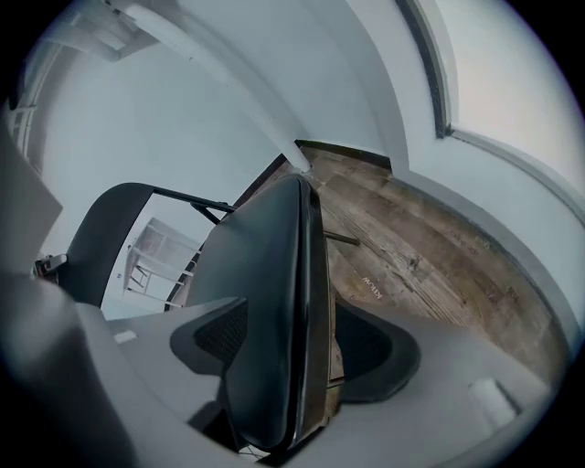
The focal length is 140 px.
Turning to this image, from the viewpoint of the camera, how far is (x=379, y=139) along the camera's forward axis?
444mm

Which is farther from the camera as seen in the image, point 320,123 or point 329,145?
point 329,145

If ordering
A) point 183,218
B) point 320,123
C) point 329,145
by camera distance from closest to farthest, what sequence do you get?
point 320,123 → point 329,145 → point 183,218

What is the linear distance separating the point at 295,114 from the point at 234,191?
903 mm

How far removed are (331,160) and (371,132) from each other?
16.51 inches

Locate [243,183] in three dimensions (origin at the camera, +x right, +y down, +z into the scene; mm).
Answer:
(-455, -489, 1315)

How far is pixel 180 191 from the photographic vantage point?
1.123 m

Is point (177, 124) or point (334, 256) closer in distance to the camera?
point (334, 256)

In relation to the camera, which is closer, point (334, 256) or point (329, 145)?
point (334, 256)

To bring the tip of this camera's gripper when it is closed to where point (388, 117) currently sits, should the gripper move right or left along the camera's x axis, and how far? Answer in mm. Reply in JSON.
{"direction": "right", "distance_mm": 329}

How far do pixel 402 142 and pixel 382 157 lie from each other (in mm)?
182

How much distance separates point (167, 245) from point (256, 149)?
1.491 meters

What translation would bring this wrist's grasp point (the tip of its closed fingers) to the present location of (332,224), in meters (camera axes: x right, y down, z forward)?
(0.210, -0.087, 0.519)

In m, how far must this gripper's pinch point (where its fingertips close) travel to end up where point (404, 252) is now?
0.485

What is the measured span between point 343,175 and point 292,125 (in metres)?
0.676

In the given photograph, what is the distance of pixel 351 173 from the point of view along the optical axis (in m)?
0.697

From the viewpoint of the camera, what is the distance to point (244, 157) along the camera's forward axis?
1177 millimetres

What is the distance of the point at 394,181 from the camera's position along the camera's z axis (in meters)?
0.513

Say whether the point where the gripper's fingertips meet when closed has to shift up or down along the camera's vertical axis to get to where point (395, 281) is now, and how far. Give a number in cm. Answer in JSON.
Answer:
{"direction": "down", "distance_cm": 10.6}

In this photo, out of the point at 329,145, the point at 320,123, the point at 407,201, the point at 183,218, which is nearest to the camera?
the point at 407,201

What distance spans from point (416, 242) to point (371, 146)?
46.2cm

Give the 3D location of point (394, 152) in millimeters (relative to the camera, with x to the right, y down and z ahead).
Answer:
(406, -306, 411)

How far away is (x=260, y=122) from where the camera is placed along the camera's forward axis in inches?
27.78

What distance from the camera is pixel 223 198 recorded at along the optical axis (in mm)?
1335

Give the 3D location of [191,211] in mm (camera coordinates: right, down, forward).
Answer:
(-1026, -212, 1278)

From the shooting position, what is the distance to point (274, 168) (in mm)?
1329

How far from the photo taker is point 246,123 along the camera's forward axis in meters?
1.007
